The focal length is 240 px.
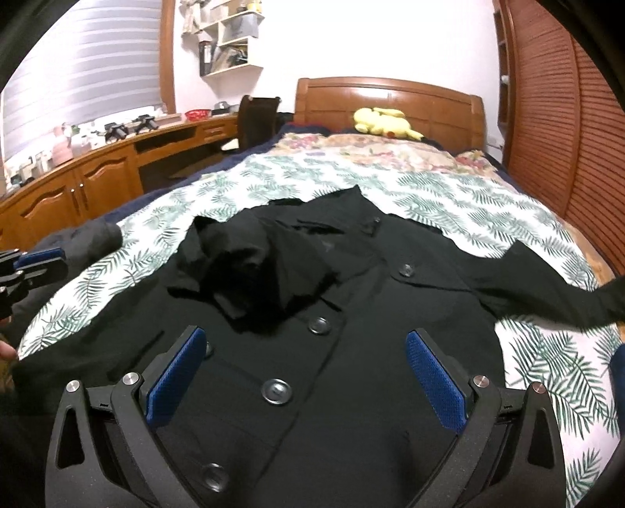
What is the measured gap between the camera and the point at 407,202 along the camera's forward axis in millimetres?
535

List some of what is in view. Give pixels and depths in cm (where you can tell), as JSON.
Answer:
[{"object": "yellow plush toy", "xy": [383, 121], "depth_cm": 132.3}, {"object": "black buttoned coat", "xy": [352, 332], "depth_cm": 24.0}, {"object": "wooden headboard", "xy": [391, 98], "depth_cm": 138.0}, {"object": "wooden desk", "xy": [98, 176]}]

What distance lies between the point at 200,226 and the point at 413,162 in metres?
1.105

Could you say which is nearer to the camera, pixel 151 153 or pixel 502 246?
pixel 502 246

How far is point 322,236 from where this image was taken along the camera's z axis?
0.406m

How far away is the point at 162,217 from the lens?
54.1cm

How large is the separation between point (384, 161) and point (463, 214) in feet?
2.131

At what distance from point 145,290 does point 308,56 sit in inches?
82.21

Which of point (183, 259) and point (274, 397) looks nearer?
point (274, 397)

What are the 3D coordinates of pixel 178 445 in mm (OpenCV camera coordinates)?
(-95, 140, 121)

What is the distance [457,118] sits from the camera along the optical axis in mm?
1256

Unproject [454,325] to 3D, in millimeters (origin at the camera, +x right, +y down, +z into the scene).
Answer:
(168, 75, 227)

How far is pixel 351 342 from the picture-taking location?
0.747 ft

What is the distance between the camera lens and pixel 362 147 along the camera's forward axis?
1.274 metres

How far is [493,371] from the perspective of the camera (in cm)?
17.0

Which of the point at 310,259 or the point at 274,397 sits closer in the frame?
the point at 274,397

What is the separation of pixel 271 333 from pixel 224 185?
1.934 feet

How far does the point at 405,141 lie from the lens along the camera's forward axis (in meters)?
1.272
